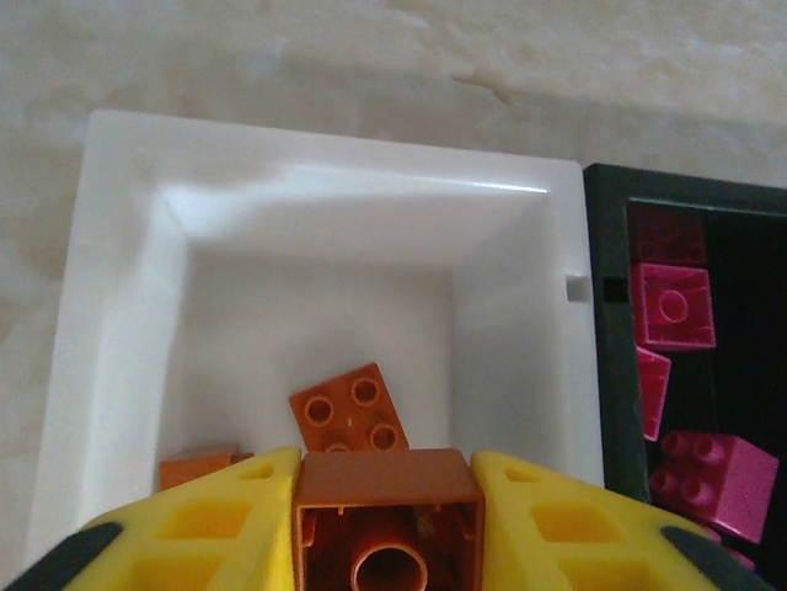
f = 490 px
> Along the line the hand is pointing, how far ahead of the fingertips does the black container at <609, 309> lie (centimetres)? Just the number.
3.9
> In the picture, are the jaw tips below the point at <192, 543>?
no
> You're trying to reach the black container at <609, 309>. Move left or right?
right
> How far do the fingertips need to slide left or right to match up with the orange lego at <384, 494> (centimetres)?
left: 0.1
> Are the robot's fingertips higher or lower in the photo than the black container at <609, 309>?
lower
